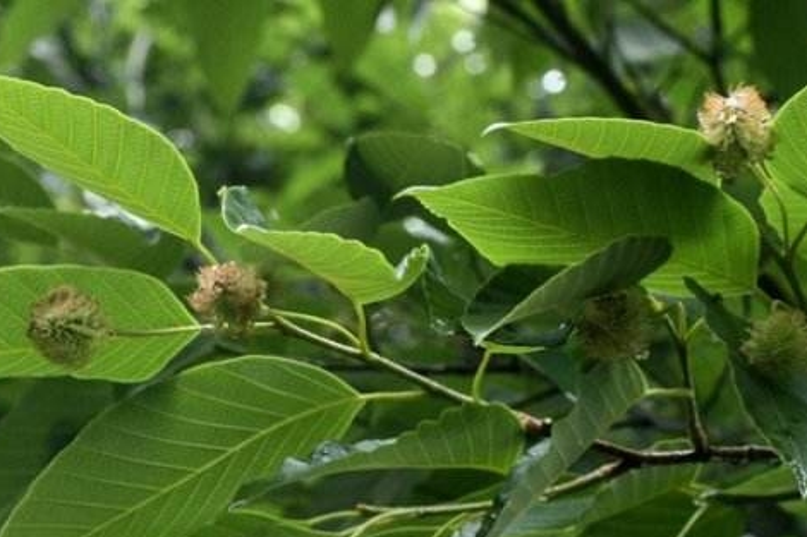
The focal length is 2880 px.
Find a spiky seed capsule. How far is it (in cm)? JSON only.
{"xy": [737, 129], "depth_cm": 67.2}
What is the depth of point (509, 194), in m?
0.69
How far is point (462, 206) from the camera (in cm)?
69.1
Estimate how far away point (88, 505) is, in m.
0.72
